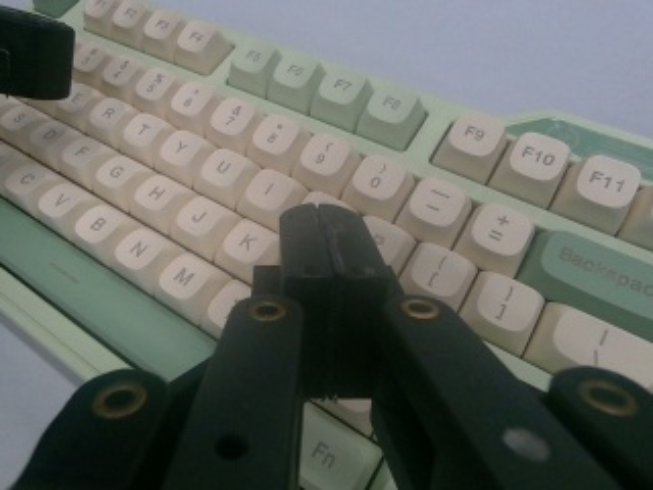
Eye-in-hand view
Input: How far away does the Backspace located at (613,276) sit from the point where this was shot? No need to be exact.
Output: about 12 cm
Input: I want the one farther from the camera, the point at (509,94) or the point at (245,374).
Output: the point at (509,94)
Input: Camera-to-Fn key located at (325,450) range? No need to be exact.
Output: about 10 cm
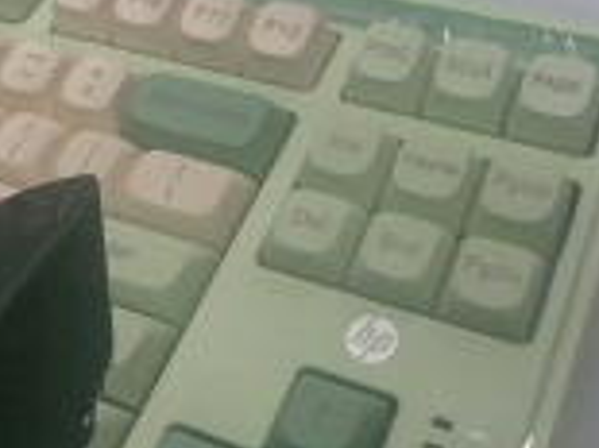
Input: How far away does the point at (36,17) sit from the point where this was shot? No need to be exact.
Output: about 22 cm
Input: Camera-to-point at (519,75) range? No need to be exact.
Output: about 18 cm
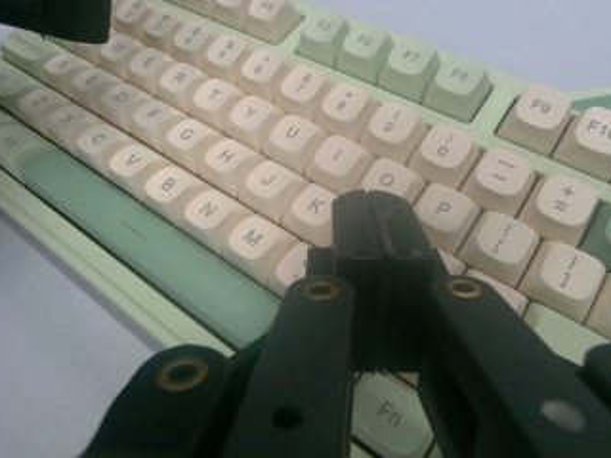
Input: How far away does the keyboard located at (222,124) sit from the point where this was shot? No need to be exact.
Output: about 15 cm
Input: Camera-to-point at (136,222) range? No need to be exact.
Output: about 14 cm
